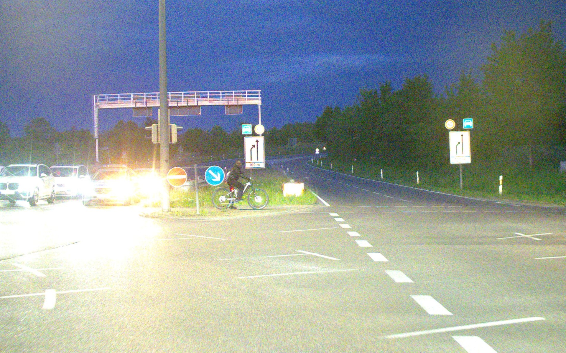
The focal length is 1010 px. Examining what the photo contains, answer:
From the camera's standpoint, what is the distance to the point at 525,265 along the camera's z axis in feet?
52.1

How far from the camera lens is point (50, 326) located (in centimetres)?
972

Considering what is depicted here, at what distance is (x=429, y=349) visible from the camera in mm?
8579

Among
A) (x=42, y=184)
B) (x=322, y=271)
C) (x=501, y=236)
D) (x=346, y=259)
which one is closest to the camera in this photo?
(x=322, y=271)

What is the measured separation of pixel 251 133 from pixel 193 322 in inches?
2108

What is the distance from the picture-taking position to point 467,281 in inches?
540

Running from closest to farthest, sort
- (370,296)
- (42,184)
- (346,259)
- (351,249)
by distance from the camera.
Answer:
(370,296), (346,259), (351,249), (42,184)

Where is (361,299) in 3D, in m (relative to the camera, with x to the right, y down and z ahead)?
(0.93, 1.47, 11.76)

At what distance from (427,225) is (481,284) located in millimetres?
12950

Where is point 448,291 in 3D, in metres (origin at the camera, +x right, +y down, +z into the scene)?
(2.08, 1.47, 12.54)

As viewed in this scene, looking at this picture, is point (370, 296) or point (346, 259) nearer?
point (370, 296)

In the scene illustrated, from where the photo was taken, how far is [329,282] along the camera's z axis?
13547 millimetres

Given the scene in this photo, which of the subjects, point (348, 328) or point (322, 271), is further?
point (322, 271)

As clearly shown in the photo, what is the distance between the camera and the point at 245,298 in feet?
39.4

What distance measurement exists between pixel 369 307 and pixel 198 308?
6.19ft

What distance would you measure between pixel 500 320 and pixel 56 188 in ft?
110

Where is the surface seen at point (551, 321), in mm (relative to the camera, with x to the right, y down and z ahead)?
(2725, 1492, 10171)

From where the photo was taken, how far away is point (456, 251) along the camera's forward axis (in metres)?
18.5

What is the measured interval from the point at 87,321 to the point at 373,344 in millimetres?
3026

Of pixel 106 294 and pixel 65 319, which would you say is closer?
pixel 65 319

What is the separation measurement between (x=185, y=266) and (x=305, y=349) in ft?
23.5

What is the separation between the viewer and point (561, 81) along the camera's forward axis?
59860 millimetres

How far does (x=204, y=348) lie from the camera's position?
8.56 metres
